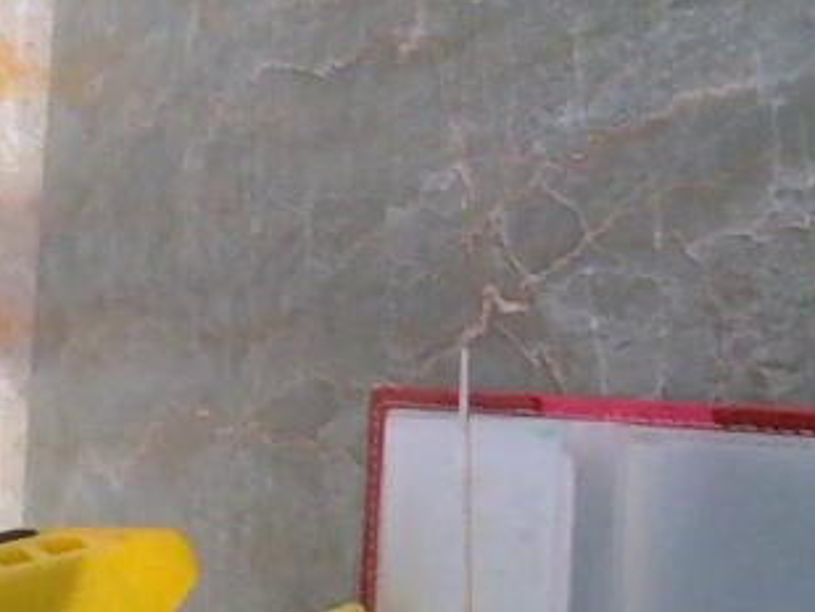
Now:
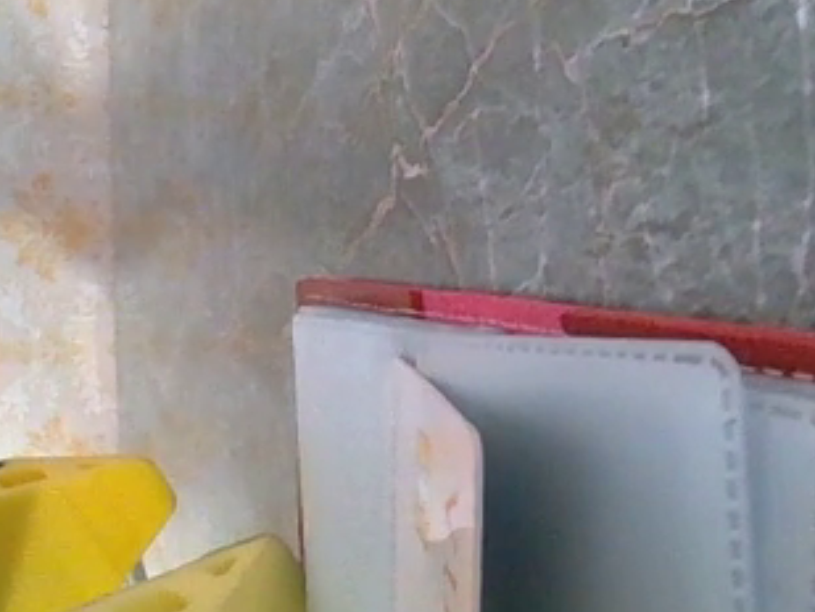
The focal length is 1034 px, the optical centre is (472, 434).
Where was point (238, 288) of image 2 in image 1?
[254, 391]
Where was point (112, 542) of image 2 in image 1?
[143, 610]
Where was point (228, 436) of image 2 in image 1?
[224, 525]
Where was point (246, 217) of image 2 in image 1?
[271, 329]
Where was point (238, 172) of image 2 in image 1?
[263, 289]
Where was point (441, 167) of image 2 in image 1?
[546, 306]
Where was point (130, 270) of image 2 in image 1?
[61, 368]
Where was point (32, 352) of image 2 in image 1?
out of view
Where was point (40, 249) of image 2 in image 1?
out of view
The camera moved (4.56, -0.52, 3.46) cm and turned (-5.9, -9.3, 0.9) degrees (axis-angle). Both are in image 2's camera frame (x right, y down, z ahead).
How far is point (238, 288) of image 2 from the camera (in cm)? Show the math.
Same point in image 1: (254, 391)
Lens distortion: small
Corrected for the turn = (254, 391) rotated by (5.9, 9.3, -0.9) degrees = (422, 287)
Shift in x = 422 − 238 = 184 px
Pixels from centre = 422 − 472 = -50 px
Depth = (focal length × move right − pixels from centre × move ahead) ÷ shift = (1034 × 4.56 − (-50) × 3.46) ÷ 184 = (4715.04 − (-173)) ÷ 184 = 4888.04 ÷ 184 = 26.6 cm
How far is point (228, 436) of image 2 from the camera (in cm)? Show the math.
Same point in image 1: (224, 525)
Lens distortion: small
Corrected for the turn = (224, 525) rotated by (5.9, 9.3, -0.9) degrees = (398, 420)
Shift in x = 398 − 228 = 170 px
Pixels from centre = 398 − 472 = -74 px
Depth = (focal length × move right − pixels from centre × move ahead) ÷ shift = (1034 × 4.56 − (-74) × 3.46) ÷ 170 = (4715.04 − (-256.04)) ÷ 170 = 4971.08 ÷ 170 = 29.2 cm
